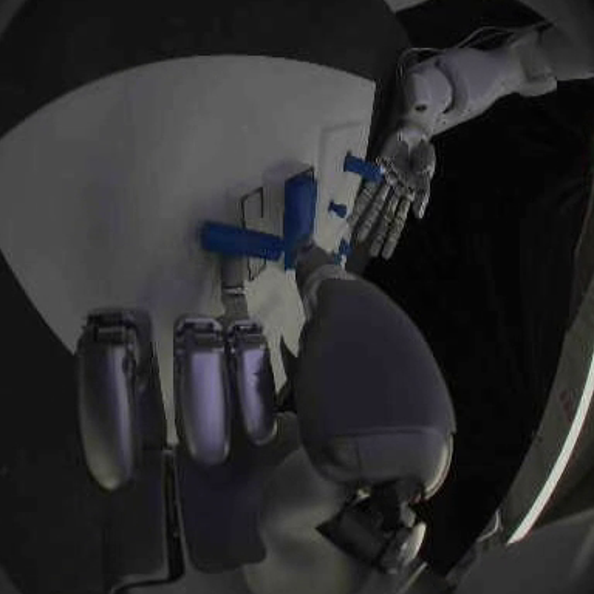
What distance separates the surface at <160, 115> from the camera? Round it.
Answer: 3 inches
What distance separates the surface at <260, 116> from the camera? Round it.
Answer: 5 inches
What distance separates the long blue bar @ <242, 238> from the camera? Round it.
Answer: 5 inches
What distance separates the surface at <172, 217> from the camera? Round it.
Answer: 4 inches
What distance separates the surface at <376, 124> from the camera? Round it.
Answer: 13 inches
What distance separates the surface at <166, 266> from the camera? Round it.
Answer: 4 inches
